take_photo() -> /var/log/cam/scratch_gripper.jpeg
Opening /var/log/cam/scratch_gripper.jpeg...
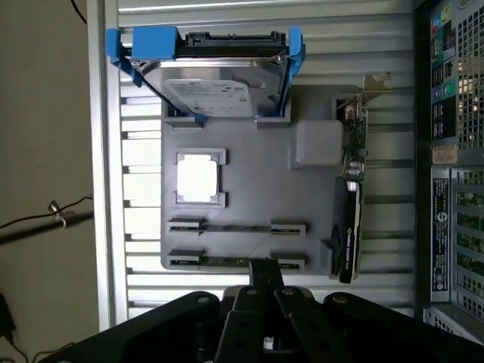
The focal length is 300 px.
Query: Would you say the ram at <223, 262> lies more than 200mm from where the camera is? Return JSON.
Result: {"value": true}
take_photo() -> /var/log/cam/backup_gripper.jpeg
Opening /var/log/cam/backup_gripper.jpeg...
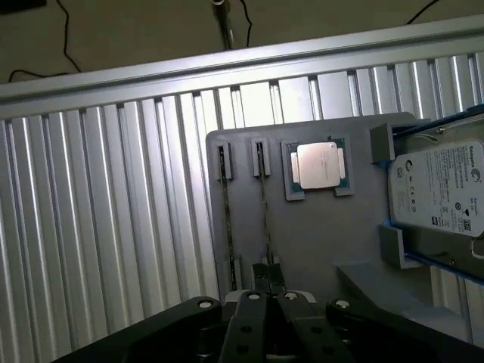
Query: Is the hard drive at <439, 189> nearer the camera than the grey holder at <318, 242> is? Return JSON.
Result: {"value": true}
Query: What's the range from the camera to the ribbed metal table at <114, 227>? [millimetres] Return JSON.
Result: {"value_mm": 306}
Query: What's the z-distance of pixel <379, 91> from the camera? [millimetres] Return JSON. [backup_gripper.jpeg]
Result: {"value_mm": 298}
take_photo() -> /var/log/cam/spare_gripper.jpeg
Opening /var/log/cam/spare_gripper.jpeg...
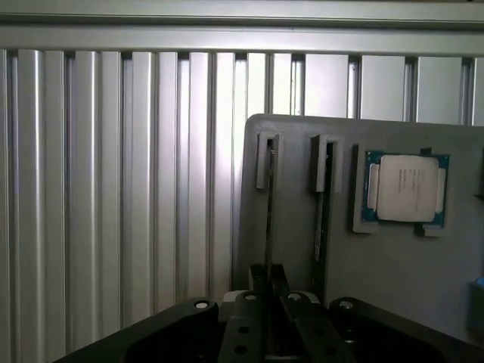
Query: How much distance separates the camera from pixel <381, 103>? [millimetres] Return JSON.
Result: {"value_mm": 206}
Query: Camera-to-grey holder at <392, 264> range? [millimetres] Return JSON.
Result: {"value_mm": 203}
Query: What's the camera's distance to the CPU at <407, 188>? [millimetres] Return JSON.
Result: {"value_mm": 188}
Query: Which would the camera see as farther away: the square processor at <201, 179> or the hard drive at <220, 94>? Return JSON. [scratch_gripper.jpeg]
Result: {"value": "square processor"}
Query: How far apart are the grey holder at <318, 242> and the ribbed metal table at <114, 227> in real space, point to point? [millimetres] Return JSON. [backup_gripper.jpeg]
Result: {"value_mm": 206}
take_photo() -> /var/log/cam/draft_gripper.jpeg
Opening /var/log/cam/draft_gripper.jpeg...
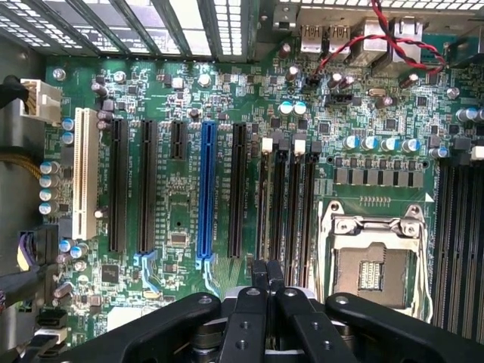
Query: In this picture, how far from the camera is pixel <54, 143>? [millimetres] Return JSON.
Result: {"value_mm": 203}
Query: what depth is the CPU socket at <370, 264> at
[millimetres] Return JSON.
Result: {"value_mm": 204}
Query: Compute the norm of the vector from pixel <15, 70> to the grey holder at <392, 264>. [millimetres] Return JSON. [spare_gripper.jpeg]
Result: {"value_mm": 299}
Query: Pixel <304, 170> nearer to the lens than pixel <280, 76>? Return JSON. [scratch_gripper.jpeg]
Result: {"value": false}
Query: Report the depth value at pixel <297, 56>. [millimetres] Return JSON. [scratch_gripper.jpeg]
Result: {"value_mm": 169}
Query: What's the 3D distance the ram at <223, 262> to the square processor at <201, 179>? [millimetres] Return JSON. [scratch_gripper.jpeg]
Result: {"value_mm": 92}
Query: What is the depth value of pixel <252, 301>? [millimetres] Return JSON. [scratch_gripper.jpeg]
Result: {"value_mm": 103}
